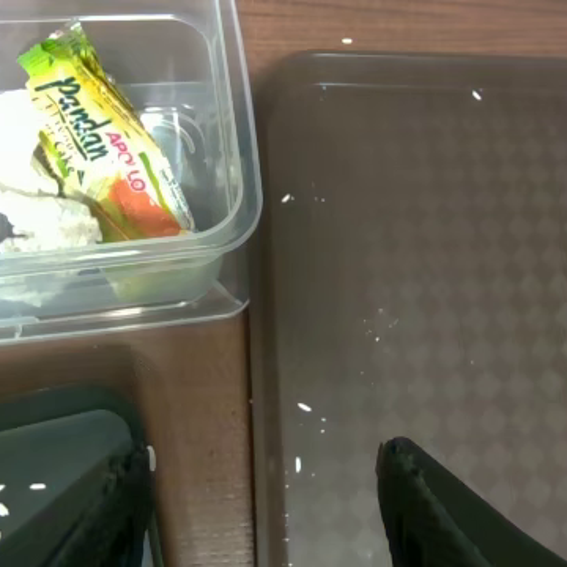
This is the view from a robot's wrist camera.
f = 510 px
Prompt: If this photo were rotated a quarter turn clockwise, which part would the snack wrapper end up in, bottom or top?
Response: top

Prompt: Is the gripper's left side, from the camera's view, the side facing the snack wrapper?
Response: yes

